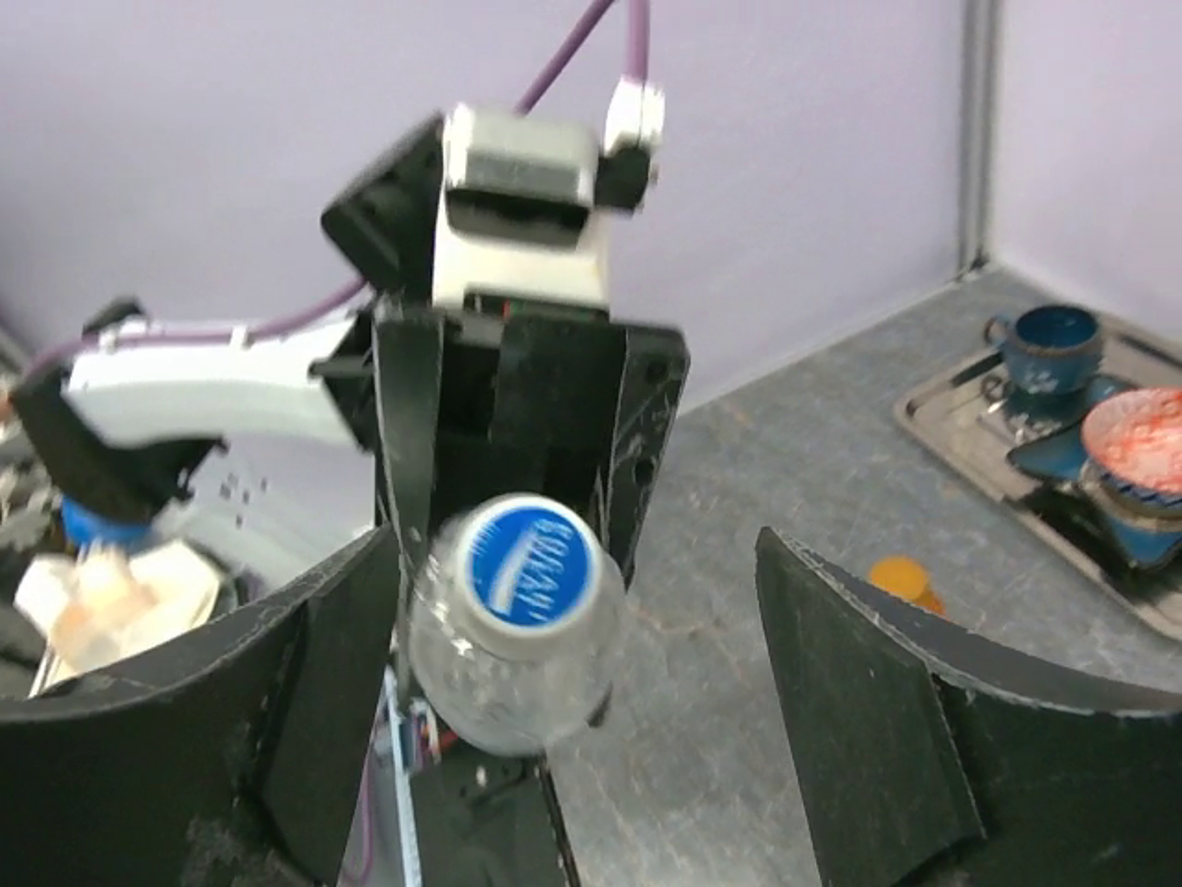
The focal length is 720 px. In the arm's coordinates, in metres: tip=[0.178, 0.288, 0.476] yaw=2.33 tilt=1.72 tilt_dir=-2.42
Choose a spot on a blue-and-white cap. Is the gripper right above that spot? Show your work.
Blue-and-white cap: at (530, 555)
Where the gripper would land: (578, 545)
Offset right in the image ≈ -0.008 m
Offset up in the image ≈ -0.004 m
Image right, in the arm's axes = (cos(yaw), sin(yaw)) = (cos(2.33), sin(2.33)) = (-0.688, 0.725)
Image up, in the arm's axes = (-sin(yaw), cos(yaw)) = (-0.725, -0.688)
Move = offset right × image right + offset up × image up = -0.008 × (-0.688, 0.725) + (-0.004) × (-0.725, -0.688) = (0.008, -0.003) m
Target = tip + move = (0.178, 0.288) + (0.008, -0.003) = (0.186, 0.285) m
Distance to move = √(0.008² + (-0.003)²) = 0.009 m
Lined up (within 0.02 m)? 0.009 < 0.02, so yes
